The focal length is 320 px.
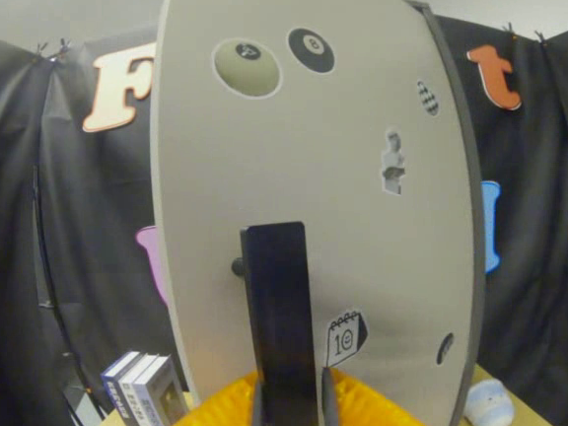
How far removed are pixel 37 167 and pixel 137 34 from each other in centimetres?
55.7

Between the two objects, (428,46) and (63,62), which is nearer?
(428,46)

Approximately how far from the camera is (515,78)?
800 mm

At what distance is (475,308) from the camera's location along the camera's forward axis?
13.25 inches

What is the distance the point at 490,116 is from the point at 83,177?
121.6cm

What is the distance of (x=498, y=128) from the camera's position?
0.81 meters

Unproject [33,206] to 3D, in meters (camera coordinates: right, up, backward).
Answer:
(-0.749, 0.048, -0.754)

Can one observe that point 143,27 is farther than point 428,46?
Yes

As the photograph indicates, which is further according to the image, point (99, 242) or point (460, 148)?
point (99, 242)

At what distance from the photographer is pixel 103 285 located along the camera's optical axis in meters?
0.79

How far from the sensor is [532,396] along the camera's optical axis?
829mm

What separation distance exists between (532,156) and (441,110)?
0.80 m

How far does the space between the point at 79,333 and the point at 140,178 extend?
0.55m

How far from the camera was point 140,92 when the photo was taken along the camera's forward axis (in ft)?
2.58

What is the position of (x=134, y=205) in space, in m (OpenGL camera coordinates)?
(-0.396, 0.031, -0.797)

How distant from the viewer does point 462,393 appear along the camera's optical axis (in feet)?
1.12

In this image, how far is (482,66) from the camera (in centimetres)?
79.9
